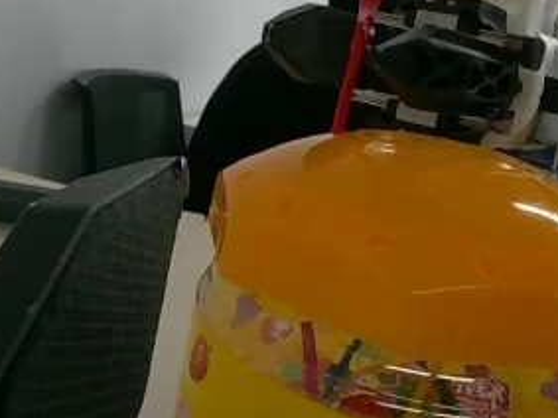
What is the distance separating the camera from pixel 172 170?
0.332 feet

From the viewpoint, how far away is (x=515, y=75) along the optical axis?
284 mm

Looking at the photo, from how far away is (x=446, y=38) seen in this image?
27.9cm

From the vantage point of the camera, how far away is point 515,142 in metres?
0.333

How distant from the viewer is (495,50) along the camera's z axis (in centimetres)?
29.4
